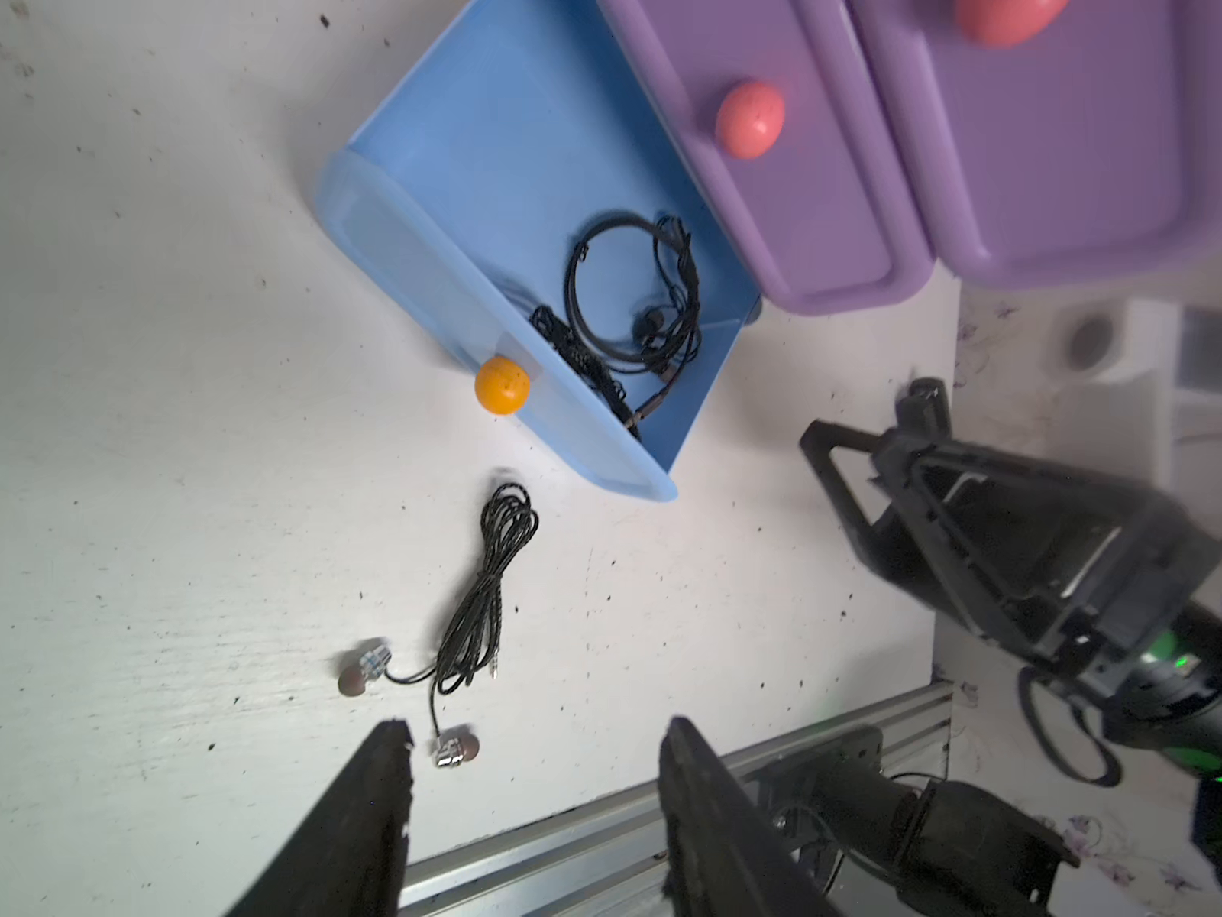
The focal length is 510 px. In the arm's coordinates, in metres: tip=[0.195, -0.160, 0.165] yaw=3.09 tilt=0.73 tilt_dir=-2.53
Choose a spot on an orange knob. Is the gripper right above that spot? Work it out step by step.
Orange knob: at (503, 383)
Going straight down, the gripper lands at: (331, 563)
Gap right in the image ≈ 0.057 m
Gap up in the image ≈ 0.071 m
Image right, in the arm's axes = (cos(yaw), sin(yaw)) = (cos(3.09), sin(3.09)) = (-0.999, 0.052)
Image up, in the arm's axes = (-sin(yaw), cos(yaw)) = (-0.052, -0.999)
Move = gap right × image right + gap up × image up = 0.057 × (-0.999, 0.052) + 0.071 × (-0.052, -0.999) = (-0.061, -0.068) m
Goal = tip + move = (0.195, -0.160) + (-0.061, -0.068) = (0.134, -0.228) m
Distance to move = √((-0.061)² + (-0.068)²) = 0.091 m
Lined up (within 0.02 m)? 0.091 ≥ 0.02, so no
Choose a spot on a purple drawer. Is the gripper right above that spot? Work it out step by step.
Purple drawer: at (814, 208)
Going straight down, the gripper lands at: (331, 563)
Gap right in the image ≈ 0.163 m
Gap up in the image ≈ 0.138 m
Image right, in the arm's axes = (cos(yaw), sin(yaw)) = (cos(3.09), sin(3.09)) = (-0.999, 0.052)
Image up, in the arm's axes = (-sin(yaw), cos(yaw)) = (-0.052, -0.999)
Move = gap right × image right + gap up × image up = 0.163 × (-0.999, 0.052) + 0.138 × (-0.052, -0.999) = (-0.170, -0.129) m
Goal = tip + move = (0.195, -0.160) + (-0.170, -0.129) = (0.025, -0.289) m
Distance to move = √((-0.170)² + (-0.129)²) = 0.213 m
Lined up (within 0.02 m)? 0.213 ≥ 0.02, so no
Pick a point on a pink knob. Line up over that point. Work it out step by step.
Pink knob: at (753, 109)
Going straight down, the gripper lands at: (331, 563)
Gap right in the image ≈ 0.118 m
Gap up in the image ≈ 0.159 m
Image right, in the arm's axes = (cos(yaw), sin(yaw)) = (cos(3.09), sin(3.09)) = (-0.999, 0.052)
Image up, in the arm's axes = (-sin(yaw), cos(yaw)) = (-0.052, -0.999)
Move = gap right × image right + gap up × image up = 0.118 × (-0.999, 0.052) + 0.159 × (-0.052, -0.999) = (-0.126, -0.153) m
Goal = tip + move = (0.195, -0.160) + (-0.126, -0.153) = (0.069, -0.313) m
Distance to move = √((-0.126)² + (-0.153)²) = 0.198 m
Already lined up (within 0.02 m)? 0.198 ≥ 0.02, so no
